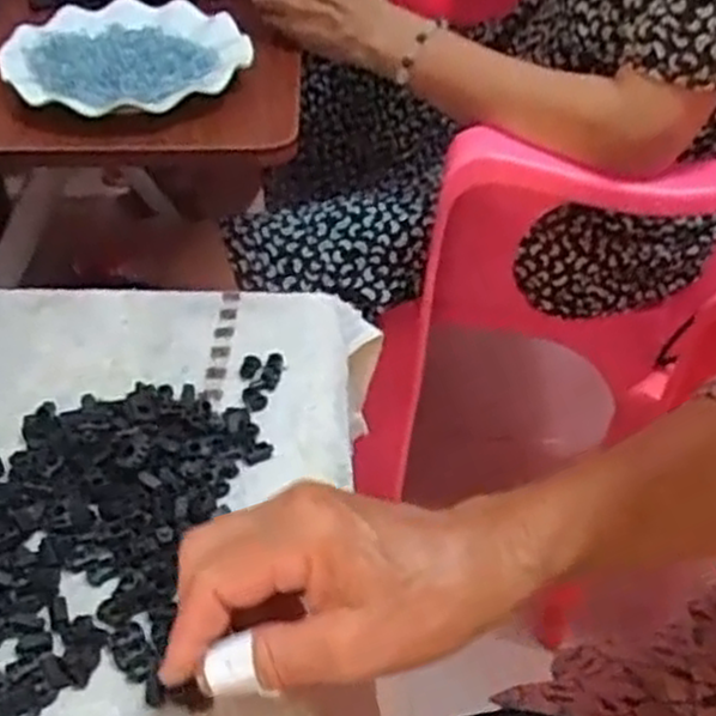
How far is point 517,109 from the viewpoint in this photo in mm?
730

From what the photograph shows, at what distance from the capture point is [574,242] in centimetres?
82.9

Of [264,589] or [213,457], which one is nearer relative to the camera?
[264,589]

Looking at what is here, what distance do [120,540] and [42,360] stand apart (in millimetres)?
160

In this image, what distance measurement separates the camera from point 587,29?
30.08 inches

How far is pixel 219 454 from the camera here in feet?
1.508

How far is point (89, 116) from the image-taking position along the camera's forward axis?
658 mm

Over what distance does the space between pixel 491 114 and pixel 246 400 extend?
366 mm

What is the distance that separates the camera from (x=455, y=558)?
0.325 meters

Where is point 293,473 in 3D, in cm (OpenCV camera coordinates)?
(-3.4, 6.1, 46.5)

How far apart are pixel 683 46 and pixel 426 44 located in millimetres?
194

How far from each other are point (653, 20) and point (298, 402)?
0.393 metres

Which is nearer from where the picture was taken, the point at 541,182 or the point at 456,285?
the point at 541,182

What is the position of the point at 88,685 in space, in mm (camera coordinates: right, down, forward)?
(-115, 139, 366)

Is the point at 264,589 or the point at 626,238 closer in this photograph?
the point at 264,589

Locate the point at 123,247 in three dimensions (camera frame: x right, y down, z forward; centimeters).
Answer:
(-37.9, -17.5, 147.3)

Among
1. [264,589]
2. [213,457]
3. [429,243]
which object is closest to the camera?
[264,589]

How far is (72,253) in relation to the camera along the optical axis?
1.408 metres

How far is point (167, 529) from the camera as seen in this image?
415 mm

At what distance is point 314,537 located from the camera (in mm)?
312

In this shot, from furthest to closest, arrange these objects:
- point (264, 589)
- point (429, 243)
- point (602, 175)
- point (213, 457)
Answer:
point (429, 243)
point (602, 175)
point (213, 457)
point (264, 589)

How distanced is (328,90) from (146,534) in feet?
2.565

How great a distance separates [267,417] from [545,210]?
0.396 meters
